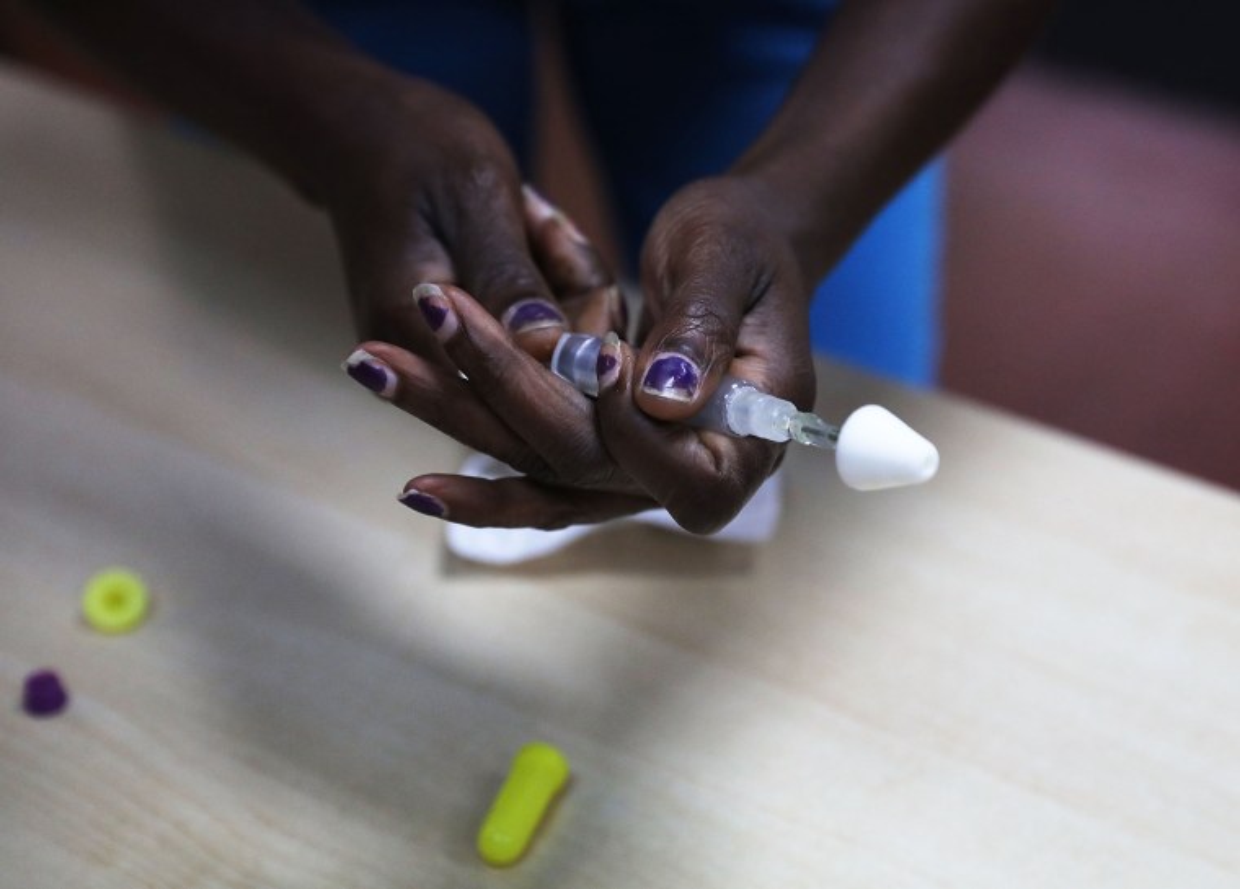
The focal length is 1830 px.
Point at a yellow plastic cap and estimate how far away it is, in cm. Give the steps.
Position in the image: (521, 803)
Opposite edges: (490, 863), (552, 747)
Size in the image = sqrt((552 - 490)**2 + (863 - 747)**2) = 132 px
Real size ~ 3.9 cm
Distance from the camera = focal length * real size / size in the image = 1830 * 3.9 / 132 = 54.1 cm
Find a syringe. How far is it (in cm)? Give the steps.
Position in the image: (780, 421)
Opposite edges: (552, 356), (937, 467)
Size in the image = sqrt((937 - 552)**2 + (467 - 356)**2) = 401 px
Real size ~ 11.0 cm
Distance from the camera = focal length * real size / size in the image = 1830 * 11.0 / 401 = 50.2 cm
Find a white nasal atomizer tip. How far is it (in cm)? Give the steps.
Position in the image: (883, 452)
Opposite edges: (839, 439), (937, 467)
Size in the image = sqrt((937 - 839)**2 + (467 - 439)**2) = 102 px
Real size ~ 2.7 cm
Distance from the camera = focal length * real size / size in the image = 1830 * 2.7 / 102 = 48.4 cm
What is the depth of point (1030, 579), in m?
0.616
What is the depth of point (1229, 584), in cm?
61.7
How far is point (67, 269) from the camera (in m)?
0.729
